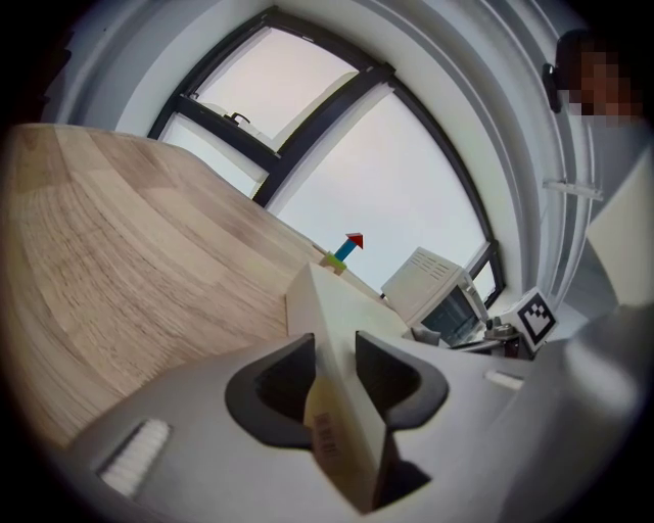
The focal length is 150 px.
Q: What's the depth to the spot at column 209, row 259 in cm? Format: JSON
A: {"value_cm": 15.0}
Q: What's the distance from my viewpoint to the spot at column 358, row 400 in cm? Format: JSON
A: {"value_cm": 7.4}
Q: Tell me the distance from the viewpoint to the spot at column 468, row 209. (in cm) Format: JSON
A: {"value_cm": 94.5}
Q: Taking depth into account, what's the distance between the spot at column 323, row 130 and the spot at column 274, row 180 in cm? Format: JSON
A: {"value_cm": 33.9}
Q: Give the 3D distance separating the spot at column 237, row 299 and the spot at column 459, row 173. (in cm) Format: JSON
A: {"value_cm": 138.1}
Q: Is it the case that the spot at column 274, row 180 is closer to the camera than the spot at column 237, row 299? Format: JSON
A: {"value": false}
